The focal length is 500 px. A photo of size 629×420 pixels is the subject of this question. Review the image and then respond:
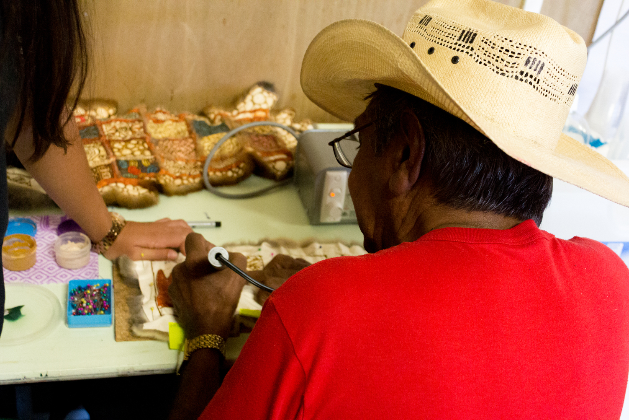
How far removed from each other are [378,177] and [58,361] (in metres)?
0.63

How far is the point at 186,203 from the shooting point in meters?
1.37

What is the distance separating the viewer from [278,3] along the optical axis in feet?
4.75

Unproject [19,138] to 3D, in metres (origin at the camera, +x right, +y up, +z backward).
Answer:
(-0.56, 0.13, -0.94)

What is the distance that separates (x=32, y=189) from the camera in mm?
1220

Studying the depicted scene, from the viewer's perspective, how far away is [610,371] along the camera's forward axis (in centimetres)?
65

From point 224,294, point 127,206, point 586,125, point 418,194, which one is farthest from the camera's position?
point 586,125

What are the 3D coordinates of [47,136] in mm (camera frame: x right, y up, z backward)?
(-461, 127, -860)

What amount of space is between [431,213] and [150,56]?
1.07 metres

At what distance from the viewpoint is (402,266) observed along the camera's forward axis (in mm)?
592

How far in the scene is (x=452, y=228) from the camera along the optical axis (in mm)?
652

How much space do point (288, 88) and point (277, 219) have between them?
0.50m

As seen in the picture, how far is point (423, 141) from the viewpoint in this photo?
686mm

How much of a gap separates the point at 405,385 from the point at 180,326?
1.77ft

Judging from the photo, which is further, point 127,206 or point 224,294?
point 127,206

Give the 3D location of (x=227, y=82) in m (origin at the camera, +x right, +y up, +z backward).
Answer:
(-0.27, 0.40, -1.55)

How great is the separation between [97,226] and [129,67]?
56 cm

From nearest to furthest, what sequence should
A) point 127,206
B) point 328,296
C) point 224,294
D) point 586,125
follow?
1. point 328,296
2. point 224,294
3. point 127,206
4. point 586,125

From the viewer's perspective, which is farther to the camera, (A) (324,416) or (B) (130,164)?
(B) (130,164)

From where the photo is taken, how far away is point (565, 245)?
2.27ft

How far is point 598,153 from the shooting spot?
90 cm

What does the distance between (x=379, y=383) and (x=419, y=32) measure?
1.65ft

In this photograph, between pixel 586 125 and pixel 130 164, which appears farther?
pixel 586 125
